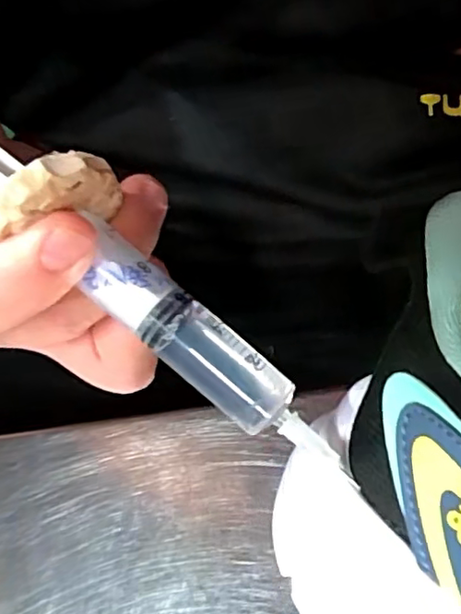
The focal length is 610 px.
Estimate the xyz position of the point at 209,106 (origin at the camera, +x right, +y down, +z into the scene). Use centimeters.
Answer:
(-0.5, -8.5, 26.7)

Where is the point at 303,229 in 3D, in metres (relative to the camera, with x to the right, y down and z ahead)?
(0.036, -0.035, 0.276)

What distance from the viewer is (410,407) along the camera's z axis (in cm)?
13.3

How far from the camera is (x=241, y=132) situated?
269mm

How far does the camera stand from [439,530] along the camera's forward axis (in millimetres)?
122

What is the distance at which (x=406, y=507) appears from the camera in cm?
13.0

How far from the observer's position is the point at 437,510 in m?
0.12

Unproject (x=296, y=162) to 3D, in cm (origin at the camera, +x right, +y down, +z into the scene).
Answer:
(3.1, -6.2, 26.2)

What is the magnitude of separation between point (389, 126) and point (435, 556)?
188 mm

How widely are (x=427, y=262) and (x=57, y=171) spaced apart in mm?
83

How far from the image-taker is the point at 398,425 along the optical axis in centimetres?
13.5

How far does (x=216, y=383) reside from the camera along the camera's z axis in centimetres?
15.2

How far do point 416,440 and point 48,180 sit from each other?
9.6 cm

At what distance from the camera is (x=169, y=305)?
0.490 ft

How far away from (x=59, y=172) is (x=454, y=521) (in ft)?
0.36

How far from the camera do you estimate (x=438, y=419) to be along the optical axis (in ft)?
0.41
